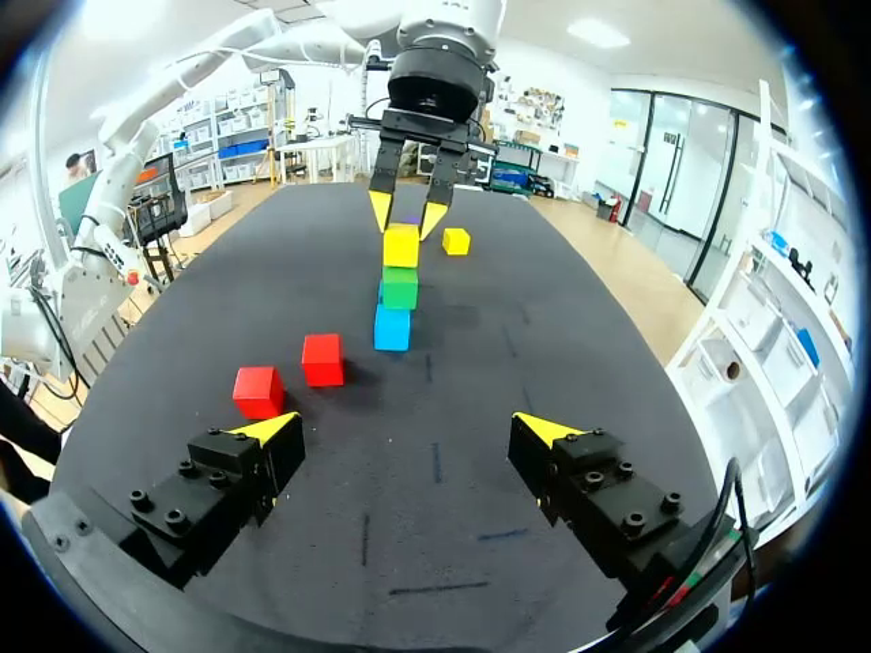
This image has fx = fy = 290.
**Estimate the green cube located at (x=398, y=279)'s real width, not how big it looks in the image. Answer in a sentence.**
The real-world width of the green cube located at (x=398, y=279) is close to 0.029 m.

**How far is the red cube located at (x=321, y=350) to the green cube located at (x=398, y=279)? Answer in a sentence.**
The 3D distance between the red cube located at (x=321, y=350) and the green cube located at (x=398, y=279) comes to 0.086 m.

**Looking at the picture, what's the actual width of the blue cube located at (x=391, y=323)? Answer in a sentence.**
The width of the blue cube located at (x=391, y=323) is 0.030 m.

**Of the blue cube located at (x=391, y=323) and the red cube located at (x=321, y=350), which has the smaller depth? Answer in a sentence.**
Checking the blue cube located at (x=391, y=323) against the red cube located at (x=321, y=350), the one with less depth is the red cube.

